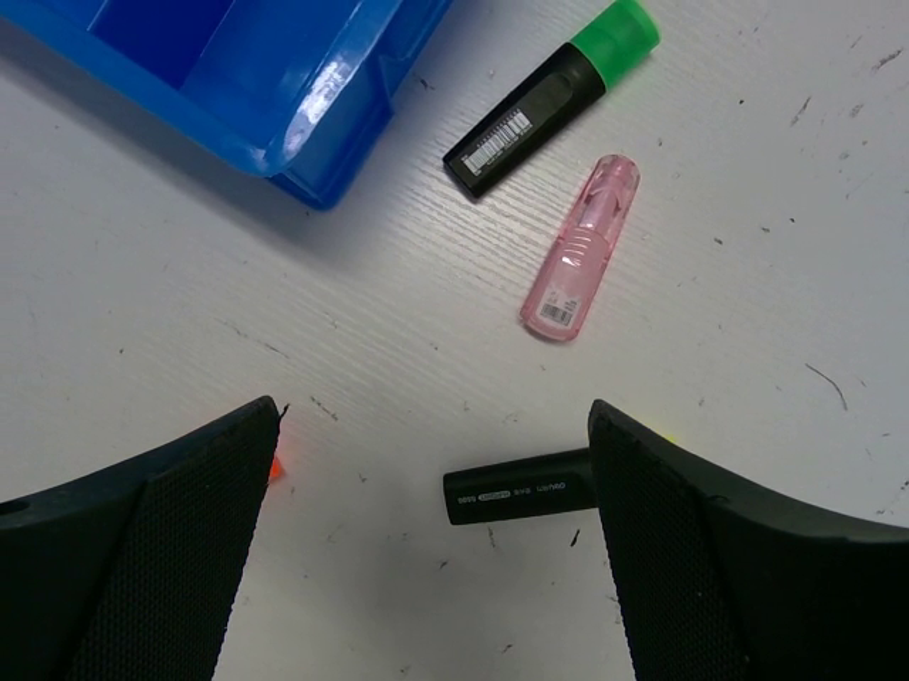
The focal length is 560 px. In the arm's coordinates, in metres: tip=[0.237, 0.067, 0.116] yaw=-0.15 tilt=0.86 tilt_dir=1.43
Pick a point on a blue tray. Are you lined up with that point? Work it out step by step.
Blue tray: at (281, 85)
Spot straight below the gripper: (442, 379)
Offset right in the image: about -0.072 m
Offset up in the image: about 0.129 m
Image right, in the arm's axes = (cos(yaw), sin(yaw)) = (cos(-0.15), sin(-0.15)) = (0.989, -0.149)
Image up, in the arm's axes = (-sin(yaw), cos(yaw)) = (0.149, 0.989)
Move = offset right * image right + offset up * image up = -0.072 * (0.989, -0.149) + 0.129 * (0.149, 0.989) = (-0.052, 0.138) m
Goal = tip + move = (0.237, 0.067) + (-0.052, 0.138) = (0.185, 0.205) m
Length of the move = sqrt((-0.052)^2 + 0.138^2) = 0.147 m
Lined up (within 0.02 m)? 0.147 >= 0.02, so no
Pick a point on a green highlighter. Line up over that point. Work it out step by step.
Green highlighter: at (588, 64)
Spot straight below the gripper: (442, 379)
Offset right in the image: about 0.061 m
Offset up in the image: about 0.134 m
Image right, in the arm's axes = (cos(yaw), sin(yaw)) = (cos(-0.15), sin(-0.15)) = (0.989, -0.149)
Image up, in the arm's axes = (-sin(yaw), cos(yaw)) = (0.149, 0.989)
Move = offset right * image right + offset up * image up = 0.061 * (0.989, -0.149) + 0.134 * (0.149, 0.989) = (0.080, 0.123) m
Goal = tip + move = (0.237, 0.067) + (0.080, 0.123) = (0.317, 0.190) m
Length of the move = sqrt(0.080^2 + 0.123^2) = 0.147 m
Lined up to begin with (within 0.02 m)? 0.147 >= 0.02, so no
